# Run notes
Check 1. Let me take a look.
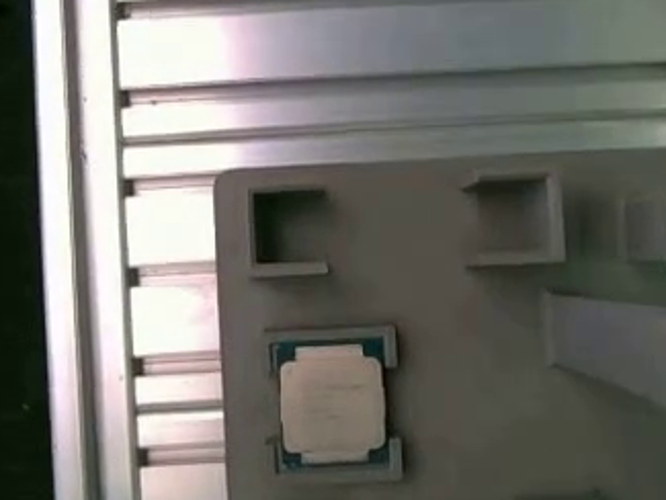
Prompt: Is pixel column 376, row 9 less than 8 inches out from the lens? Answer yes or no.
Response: no

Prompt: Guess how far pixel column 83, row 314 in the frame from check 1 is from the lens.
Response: 14.2 inches

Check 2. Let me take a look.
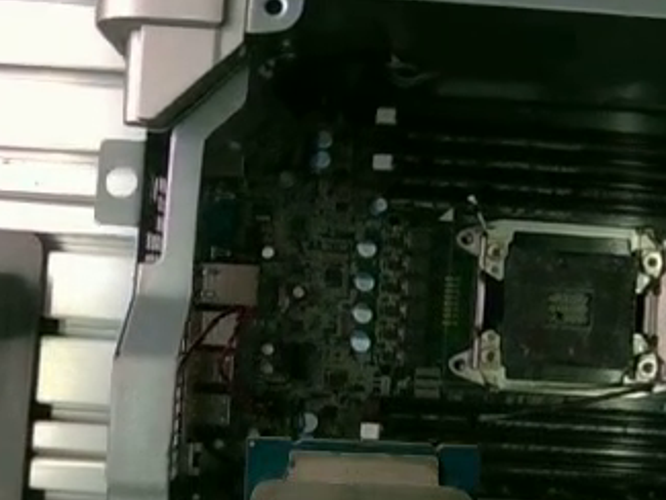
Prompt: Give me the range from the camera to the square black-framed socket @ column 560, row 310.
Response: 14.3 inches

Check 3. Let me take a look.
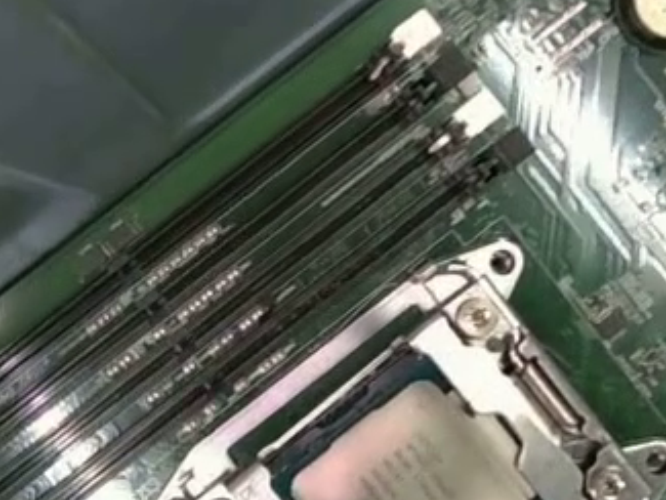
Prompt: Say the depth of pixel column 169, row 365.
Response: 7.0 inches

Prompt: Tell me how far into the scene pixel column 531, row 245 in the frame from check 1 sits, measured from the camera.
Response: 13.7 inches

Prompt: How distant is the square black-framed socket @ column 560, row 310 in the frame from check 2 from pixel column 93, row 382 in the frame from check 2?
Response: 8.5 inches

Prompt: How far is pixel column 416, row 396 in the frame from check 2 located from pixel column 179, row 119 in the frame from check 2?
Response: 7.2 inches

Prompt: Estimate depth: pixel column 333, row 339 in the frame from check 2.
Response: 14.2 inches

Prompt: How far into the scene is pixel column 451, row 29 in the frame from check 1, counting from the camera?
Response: 14.4 inches

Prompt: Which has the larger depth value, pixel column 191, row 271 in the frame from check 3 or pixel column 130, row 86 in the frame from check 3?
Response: pixel column 191, row 271 in the frame from check 3

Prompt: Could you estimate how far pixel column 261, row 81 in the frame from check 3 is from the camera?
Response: 6.9 inches

